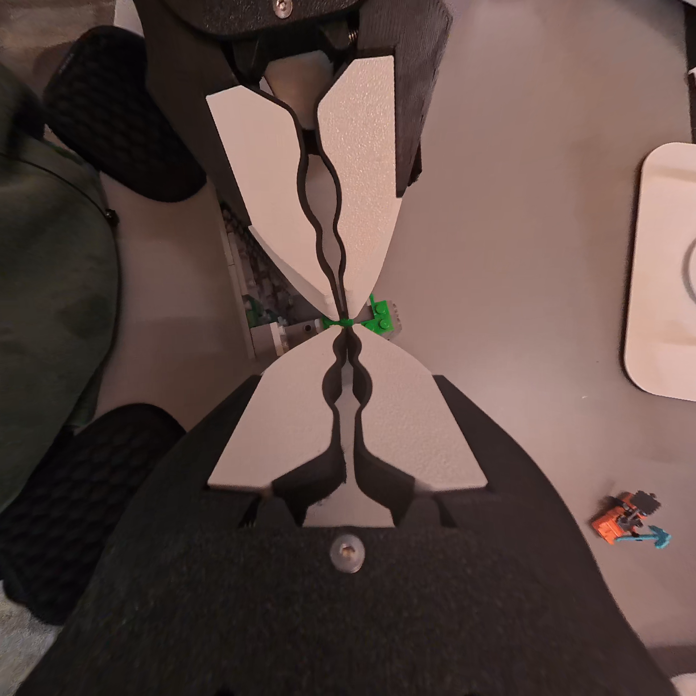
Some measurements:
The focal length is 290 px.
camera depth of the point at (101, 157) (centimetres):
27
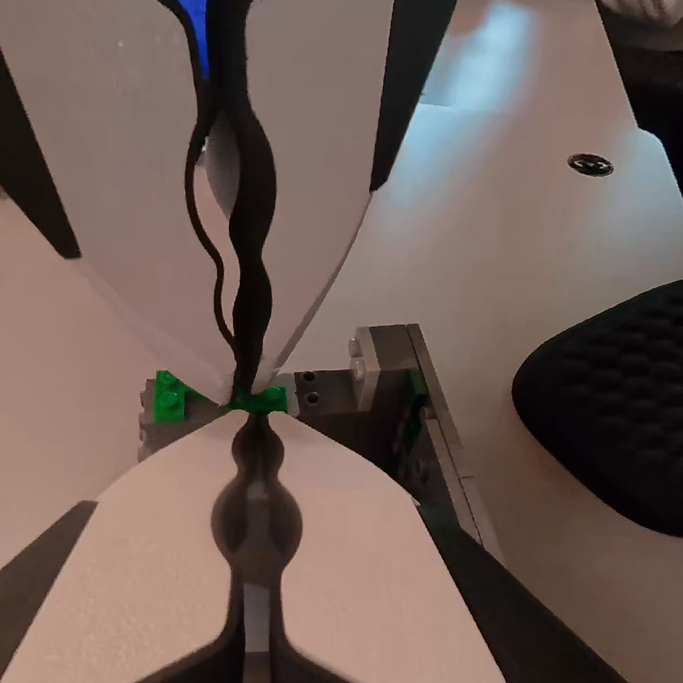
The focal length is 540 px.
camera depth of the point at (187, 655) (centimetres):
6
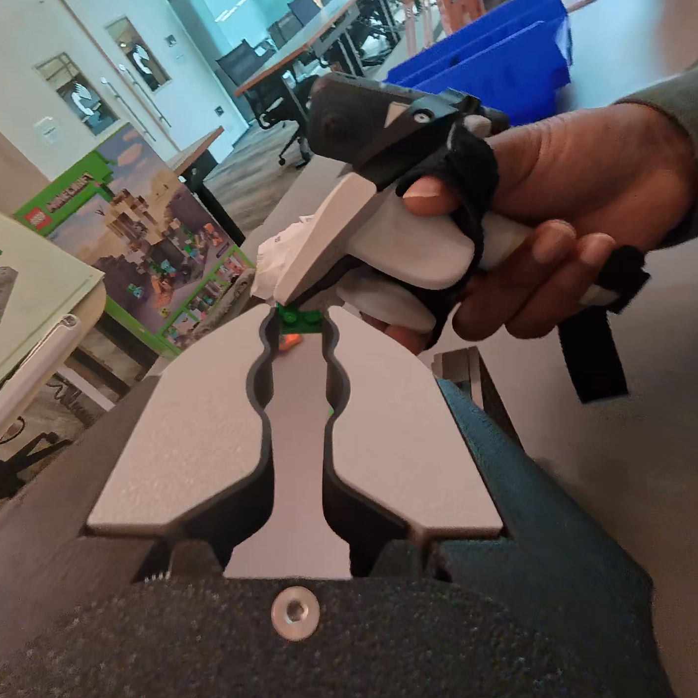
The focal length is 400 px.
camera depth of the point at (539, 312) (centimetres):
18
